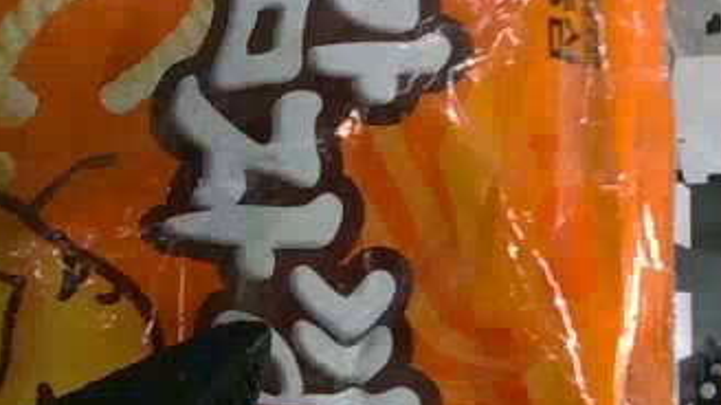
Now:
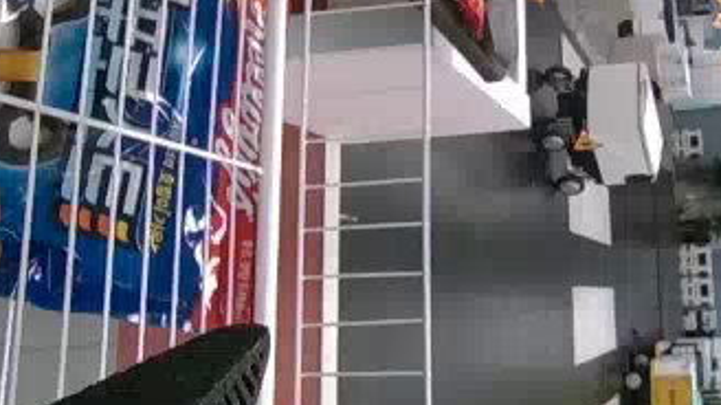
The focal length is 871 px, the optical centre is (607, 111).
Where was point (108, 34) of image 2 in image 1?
out of view
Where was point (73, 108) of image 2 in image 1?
out of view
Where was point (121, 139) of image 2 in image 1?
out of view
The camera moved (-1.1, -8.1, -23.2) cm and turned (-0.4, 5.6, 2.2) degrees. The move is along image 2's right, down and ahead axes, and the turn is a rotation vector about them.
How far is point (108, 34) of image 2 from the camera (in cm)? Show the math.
In image 1: out of view, so can't triangulate
Depth ~ 47.1 cm
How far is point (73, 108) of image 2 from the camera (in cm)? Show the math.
In image 1: out of view, so can't triangulate
Depth ~ 45.5 cm
